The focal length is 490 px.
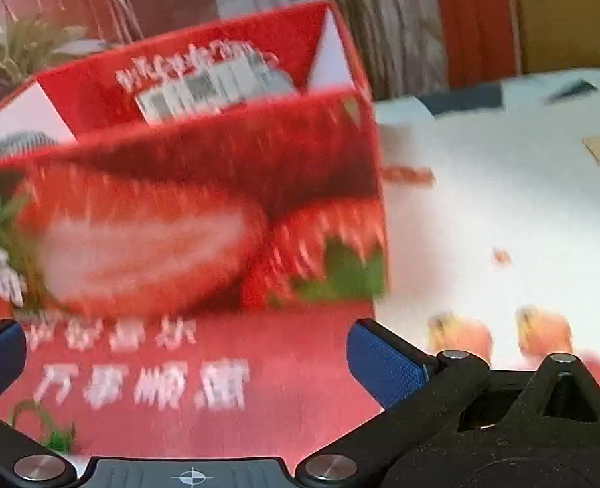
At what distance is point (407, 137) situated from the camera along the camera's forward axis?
432 mm

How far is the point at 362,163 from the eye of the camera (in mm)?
231

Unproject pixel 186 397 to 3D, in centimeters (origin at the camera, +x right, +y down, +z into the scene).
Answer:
(-5.8, 8.3, 25.3)

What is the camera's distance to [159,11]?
0.567 meters

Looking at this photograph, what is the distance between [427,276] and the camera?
29.2 centimetres

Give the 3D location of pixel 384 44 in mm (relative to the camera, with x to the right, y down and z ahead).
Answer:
(116, -245, 588)

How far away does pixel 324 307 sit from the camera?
28.8 centimetres

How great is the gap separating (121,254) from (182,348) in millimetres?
66

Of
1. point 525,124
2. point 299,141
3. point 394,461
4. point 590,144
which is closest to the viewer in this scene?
point 394,461

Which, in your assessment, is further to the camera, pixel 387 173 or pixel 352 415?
pixel 387 173

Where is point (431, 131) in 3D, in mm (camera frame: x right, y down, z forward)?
(122, -98, 432)

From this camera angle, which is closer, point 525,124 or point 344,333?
point 344,333

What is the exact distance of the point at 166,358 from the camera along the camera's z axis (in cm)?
27.7

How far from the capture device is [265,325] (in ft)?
0.939

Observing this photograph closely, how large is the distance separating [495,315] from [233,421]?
14.9 cm

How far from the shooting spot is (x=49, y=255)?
0.273m

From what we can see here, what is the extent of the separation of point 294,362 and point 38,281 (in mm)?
171

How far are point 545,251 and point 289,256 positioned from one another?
0.534 feet

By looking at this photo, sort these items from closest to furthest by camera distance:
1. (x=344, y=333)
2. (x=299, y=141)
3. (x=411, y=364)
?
(x=411, y=364)
(x=299, y=141)
(x=344, y=333)

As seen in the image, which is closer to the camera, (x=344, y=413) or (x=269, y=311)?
(x=344, y=413)

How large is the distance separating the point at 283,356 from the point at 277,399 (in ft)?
0.094

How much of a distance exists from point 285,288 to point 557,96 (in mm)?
360

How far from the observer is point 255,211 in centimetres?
24.9
